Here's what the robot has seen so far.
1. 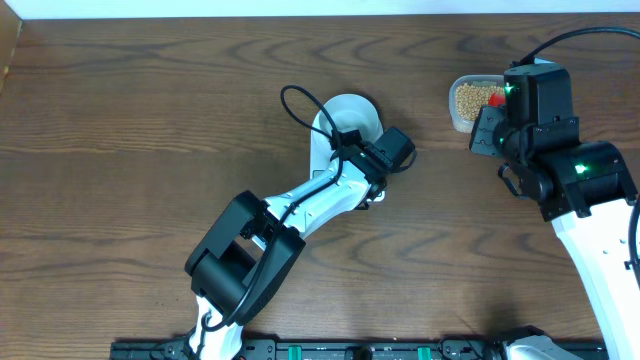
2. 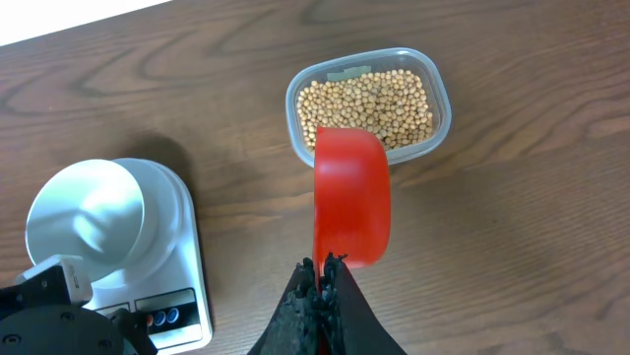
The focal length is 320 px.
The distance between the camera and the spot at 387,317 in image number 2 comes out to 33.6 cm.
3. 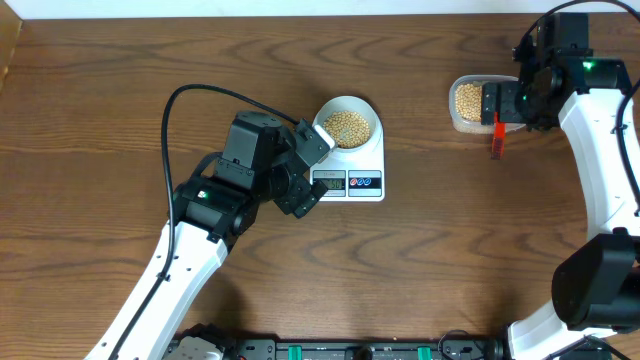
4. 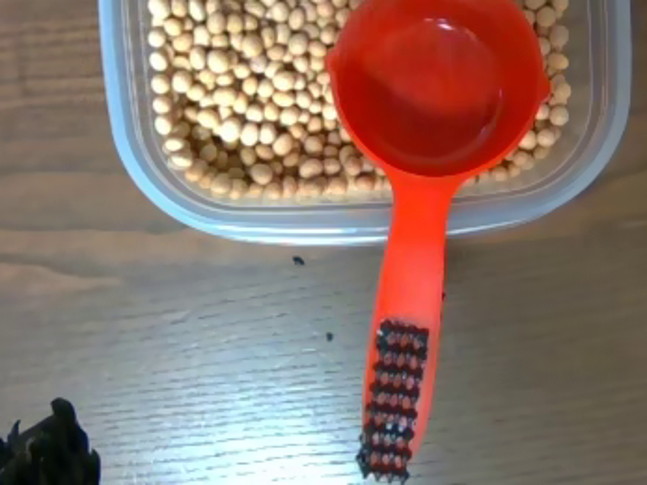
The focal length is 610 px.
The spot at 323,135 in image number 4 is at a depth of 22.3 cm.
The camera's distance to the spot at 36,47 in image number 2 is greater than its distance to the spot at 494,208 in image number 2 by 10.3 cm.
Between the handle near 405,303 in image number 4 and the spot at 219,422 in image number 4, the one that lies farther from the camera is the spot at 219,422 in image number 4.
